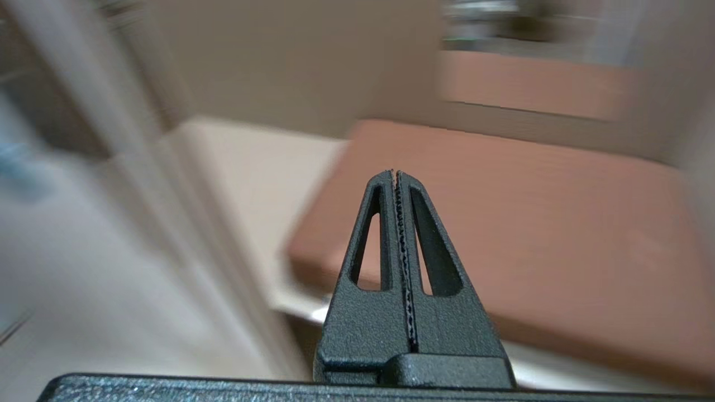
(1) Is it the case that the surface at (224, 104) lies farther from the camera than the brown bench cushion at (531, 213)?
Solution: Yes.
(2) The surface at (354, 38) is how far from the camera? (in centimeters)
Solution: The surface at (354, 38) sits about 79.0 centimeters away.
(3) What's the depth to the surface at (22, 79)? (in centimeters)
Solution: Depth: 25.7 centimeters.
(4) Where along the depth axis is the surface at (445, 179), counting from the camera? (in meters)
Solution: It's about 0.726 meters away.
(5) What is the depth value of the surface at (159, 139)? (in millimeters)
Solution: About 301 millimeters.
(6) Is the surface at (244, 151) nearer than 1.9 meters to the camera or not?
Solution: Yes.
